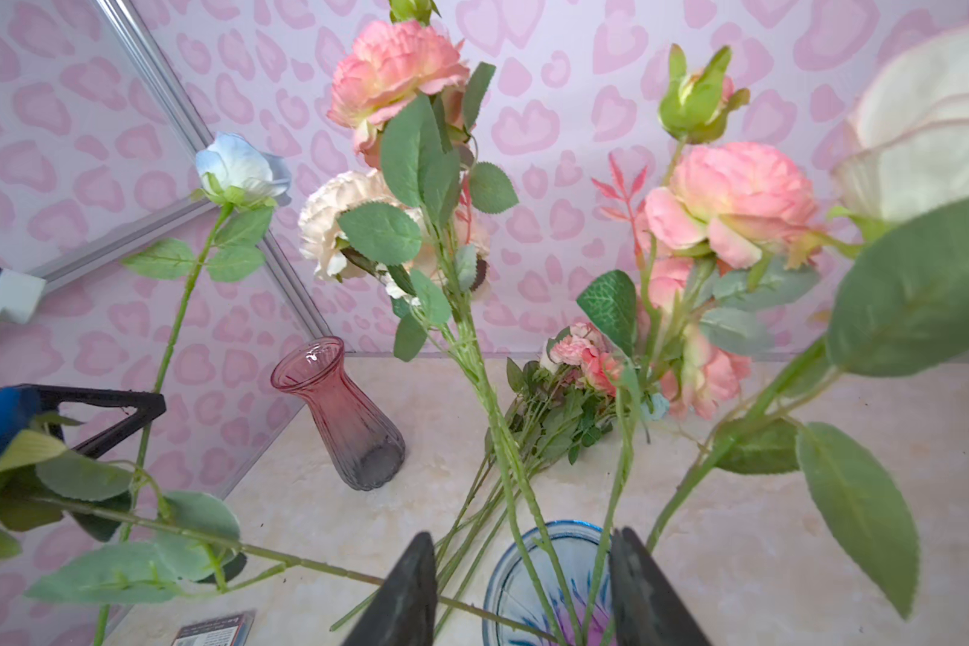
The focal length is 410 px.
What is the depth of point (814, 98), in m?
0.455
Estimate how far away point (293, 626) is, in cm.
49.7
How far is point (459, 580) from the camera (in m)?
0.488
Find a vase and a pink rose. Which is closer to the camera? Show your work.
Vase: at (361, 436), depth: about 58.4 cm
Pink rose: at (735, 200), depth: about 15.0 cm
Compare the depths: 15.0 < 58.4
Answer: pink rose
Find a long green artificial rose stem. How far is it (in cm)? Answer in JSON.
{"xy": [75, 506], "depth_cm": 16.4}
